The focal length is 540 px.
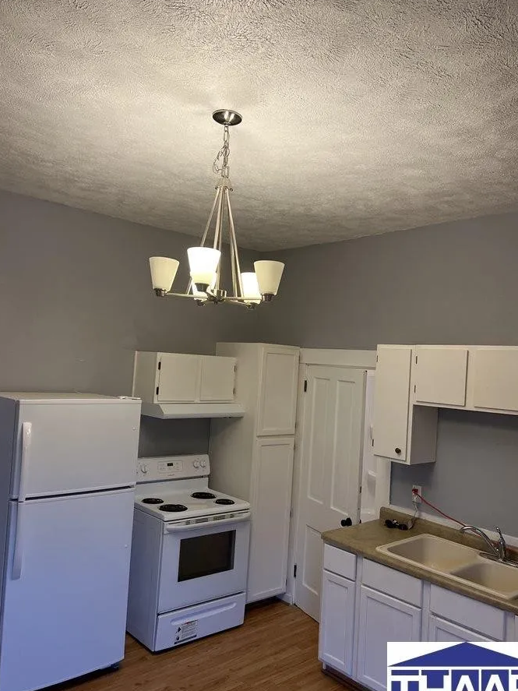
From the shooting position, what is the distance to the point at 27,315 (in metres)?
3.40

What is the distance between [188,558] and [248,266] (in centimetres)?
238

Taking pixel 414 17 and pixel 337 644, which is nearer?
pixel 414 17

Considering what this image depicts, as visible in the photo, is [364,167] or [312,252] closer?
[364,167]

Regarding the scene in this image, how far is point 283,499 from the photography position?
13.4ft

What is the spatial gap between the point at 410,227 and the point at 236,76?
206 cm

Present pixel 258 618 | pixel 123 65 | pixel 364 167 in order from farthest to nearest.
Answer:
pixel 258 618 > pixel 364 167 > pixel 123 65

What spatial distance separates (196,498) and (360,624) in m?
1.45

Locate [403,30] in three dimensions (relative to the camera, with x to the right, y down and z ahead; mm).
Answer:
(403, -876, 1505)

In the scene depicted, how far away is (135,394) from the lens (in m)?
3.87

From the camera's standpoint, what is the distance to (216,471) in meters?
4.23

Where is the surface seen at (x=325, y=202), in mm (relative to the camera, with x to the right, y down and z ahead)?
(388, -836, 3164)

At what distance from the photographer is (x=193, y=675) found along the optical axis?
3.10 metres

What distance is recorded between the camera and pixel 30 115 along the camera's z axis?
87.5 inches

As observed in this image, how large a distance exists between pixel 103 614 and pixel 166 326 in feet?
6.48

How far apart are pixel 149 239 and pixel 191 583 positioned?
2.40 meters

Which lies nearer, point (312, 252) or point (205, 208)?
point (205, 208)

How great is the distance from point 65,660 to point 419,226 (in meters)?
3.30

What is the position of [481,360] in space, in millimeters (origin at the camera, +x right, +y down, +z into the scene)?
(1171, 78, 2832)

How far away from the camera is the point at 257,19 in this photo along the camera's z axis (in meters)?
1.49

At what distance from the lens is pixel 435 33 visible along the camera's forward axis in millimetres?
1508

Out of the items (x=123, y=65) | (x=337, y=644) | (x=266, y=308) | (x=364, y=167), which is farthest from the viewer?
(x=266, y=308)

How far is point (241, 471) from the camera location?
3996 mm
